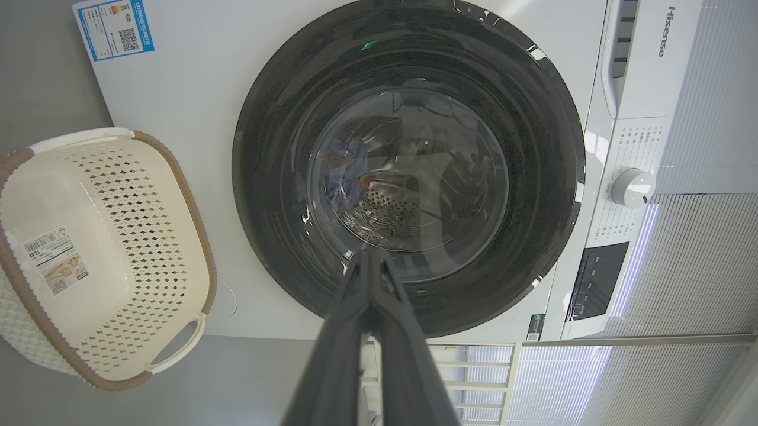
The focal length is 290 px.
- For my lab report, what is the width of the knob (inches)? Format: JSON
- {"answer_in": 1.8}
- Checking: how far is the knob from my camera right now (inches)? Format: JSON
- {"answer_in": 13.6}
- I'd like the distance from the camera to the door. Answer in inches. Format: JSON
- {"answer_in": 14.5}
